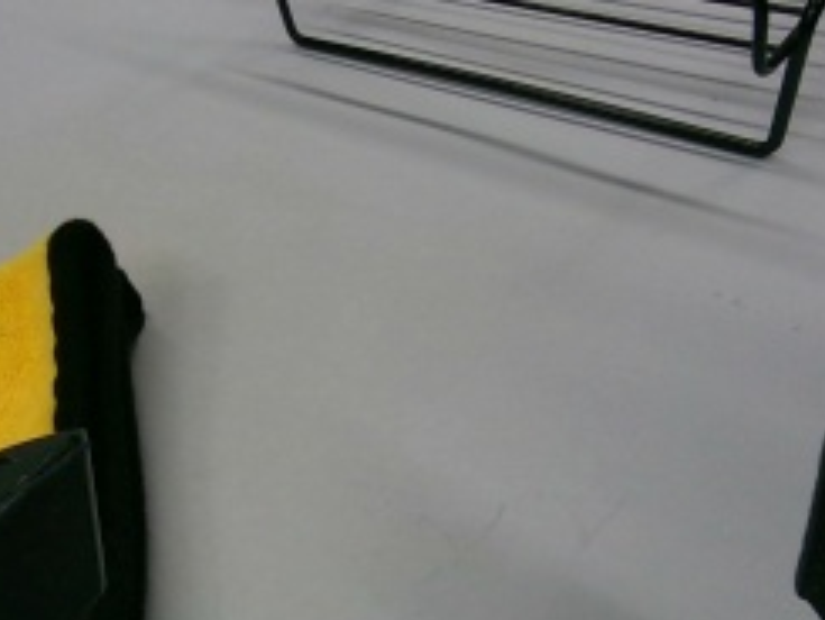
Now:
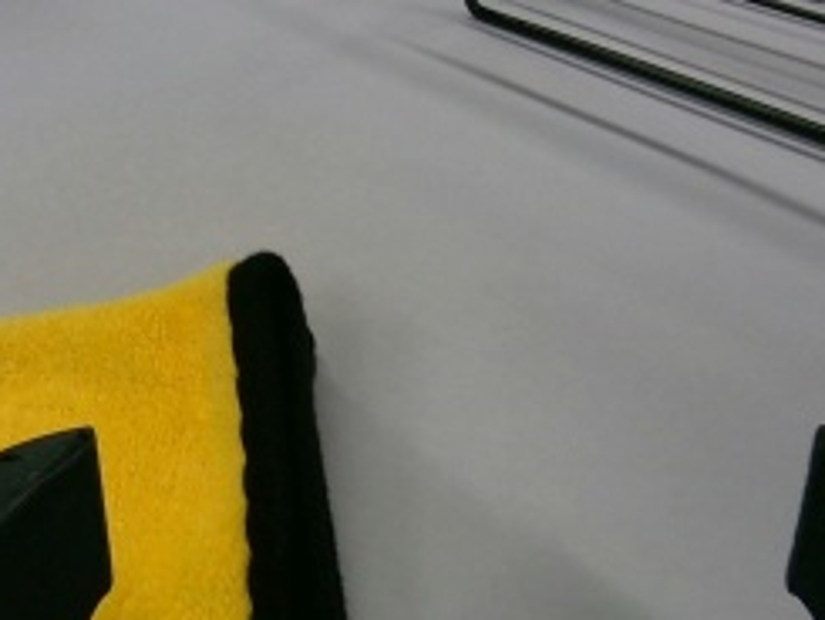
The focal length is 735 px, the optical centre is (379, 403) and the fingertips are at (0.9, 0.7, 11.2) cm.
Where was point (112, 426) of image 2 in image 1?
out of view
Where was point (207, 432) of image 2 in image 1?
[36, 368]
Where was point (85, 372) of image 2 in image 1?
out of view
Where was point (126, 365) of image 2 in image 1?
out of view
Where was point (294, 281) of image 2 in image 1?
[106, 242]
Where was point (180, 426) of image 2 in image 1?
[17, 365]
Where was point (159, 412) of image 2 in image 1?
[1, 358]
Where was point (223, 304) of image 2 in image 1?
[45, 263]
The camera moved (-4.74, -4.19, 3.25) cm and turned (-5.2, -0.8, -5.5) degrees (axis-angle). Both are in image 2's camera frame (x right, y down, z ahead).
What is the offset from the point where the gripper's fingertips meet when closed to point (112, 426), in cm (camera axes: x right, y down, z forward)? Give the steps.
Same point in image 1: out of view, so can't triangulate
Depth ≈ 16.5 cm
Right of the camera = (x − centre x) × depth ÷ focal length = (112 − 379) × 16.5 ÷ 735 = -6.0 cm
Down from the camera = (y − centre y) × depth ÷ focal length = (426 − 403) × 16.5 ÷ 735 = 0.5 cm
From the fingertips = (right, down, depth) − fingertips = (-6.0, 0.5, 16.5) − (0.9, 0.7, 11.2) = (-6.9, -0.2, 5.3) cm
Between the fingers? no
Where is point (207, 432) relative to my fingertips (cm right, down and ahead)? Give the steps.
Same point in image 1: (36, 368)
Lens distortion: small
With the camera's turn undone = (36, 368) rotated by (5.2, 0.8, 5.5) degrees = (53, 269)
Disparity in y = 269 − 432 = -163 px
Pixels from centre = 269 − 403 = -134 px
Depth = (focal length × move down − pixels from centre × move ahead) ÷ disparity = (735 × (-4.19) − (-134) × 3.25) ÷ (-163) = (-3079.65 − (-435.5)) ÷ (-163) = -2644.15 ÷ (-163) = 16.2 cm
Right of the camera = (x − centre x) × depth ÷ focal length = (207 − 379) × 16.2 ÷ 735 = -3.8 cm
Down from the camera = (y − centre y) × depth ÷ focal length = (432 − 403) × 16.2 ÷ 735 = 0.6 cm
From the fingertips = (right, down, depth) − fingertips = (-3.8, 0.6, 16.2) − (0.9, 0.7, 11.2) = (-4.7, -0.1, 5.0) cm
Between the fingers? no
